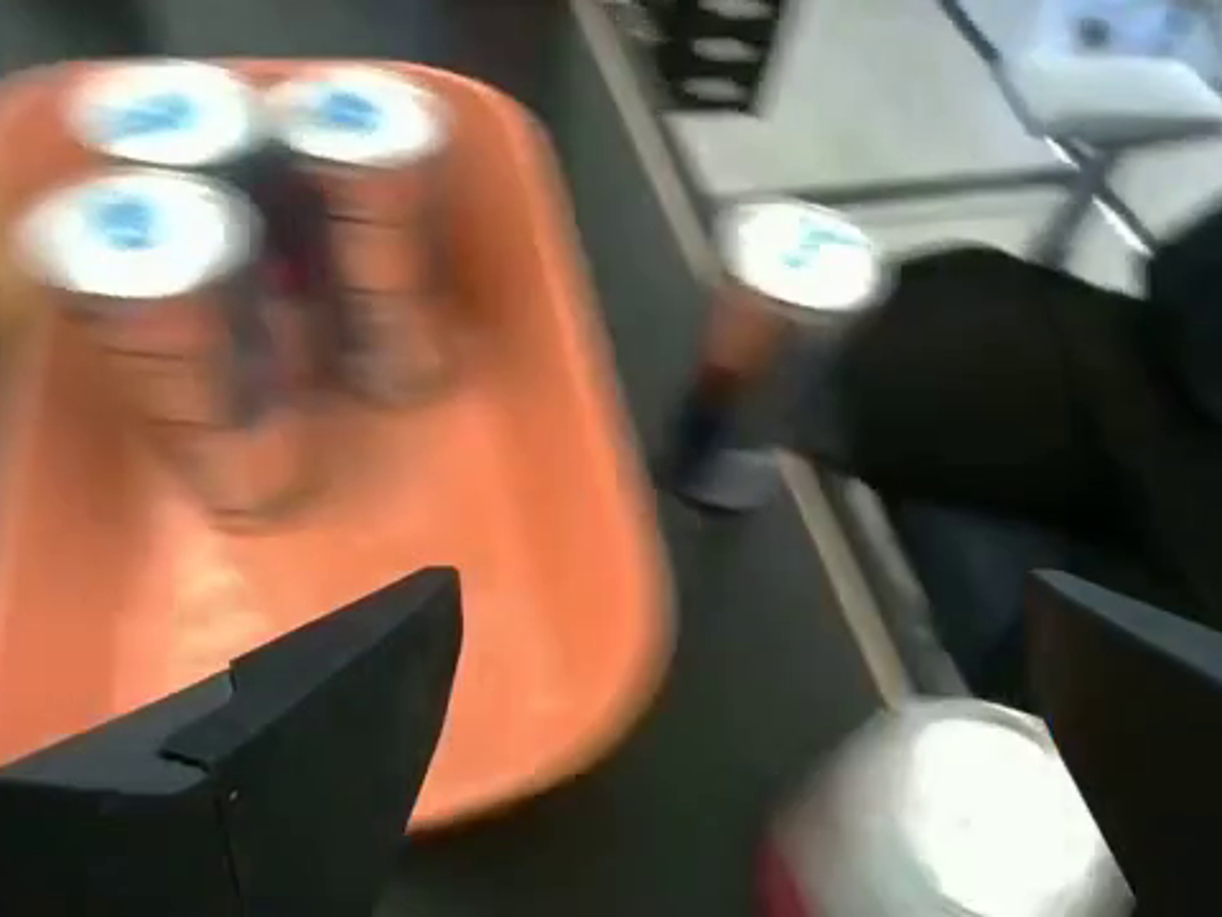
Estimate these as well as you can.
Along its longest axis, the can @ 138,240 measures 5.2 in.
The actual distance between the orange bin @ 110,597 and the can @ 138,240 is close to 5.4 in.
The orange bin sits 11.6 in from the camera.
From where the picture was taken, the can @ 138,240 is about 9.0 in away.
